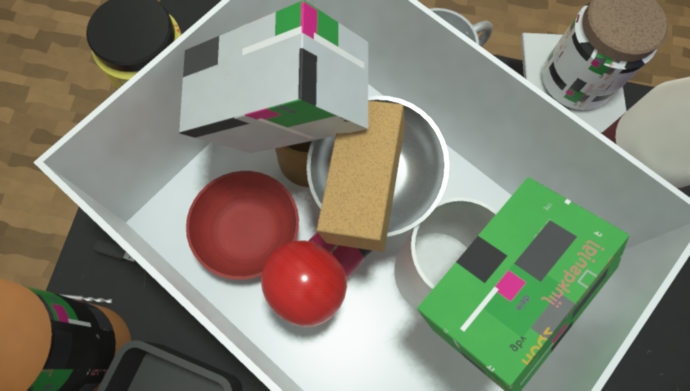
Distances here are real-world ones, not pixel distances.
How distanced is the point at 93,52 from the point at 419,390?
42.4cm

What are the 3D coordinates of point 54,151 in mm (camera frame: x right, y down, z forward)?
(-213, -33, 385)

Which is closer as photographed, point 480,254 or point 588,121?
point 480,254

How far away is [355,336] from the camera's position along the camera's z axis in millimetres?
512

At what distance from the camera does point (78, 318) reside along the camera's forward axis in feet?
1.339

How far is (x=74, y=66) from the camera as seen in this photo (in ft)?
4.774

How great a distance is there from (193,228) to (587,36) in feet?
1.309

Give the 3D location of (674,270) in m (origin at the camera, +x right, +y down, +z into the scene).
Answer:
(0.234, 0.053, 0.372)

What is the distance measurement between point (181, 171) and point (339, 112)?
0.262m

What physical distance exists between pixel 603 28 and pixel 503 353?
0.286 metres

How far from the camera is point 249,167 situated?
0.564 meters

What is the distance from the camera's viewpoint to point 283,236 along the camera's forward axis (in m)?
0.530

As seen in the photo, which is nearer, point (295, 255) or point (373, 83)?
point (295, 255)

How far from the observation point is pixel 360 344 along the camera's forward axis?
1.674ft

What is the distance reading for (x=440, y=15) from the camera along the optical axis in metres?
0.551

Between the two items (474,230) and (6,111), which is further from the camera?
(6,111)

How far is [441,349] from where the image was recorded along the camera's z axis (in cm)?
51.1

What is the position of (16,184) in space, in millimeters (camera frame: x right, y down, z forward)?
(-840, -28, 1343)

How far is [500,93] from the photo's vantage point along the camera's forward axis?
0.445 meters

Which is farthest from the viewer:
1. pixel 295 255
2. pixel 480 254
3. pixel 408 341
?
pixel 408 341

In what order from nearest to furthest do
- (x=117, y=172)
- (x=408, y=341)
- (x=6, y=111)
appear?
(x=117, y=172) < (x=408, y=341) < (x=6, y=111)

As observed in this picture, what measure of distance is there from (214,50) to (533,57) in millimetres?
331

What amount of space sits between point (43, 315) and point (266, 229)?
226 mm
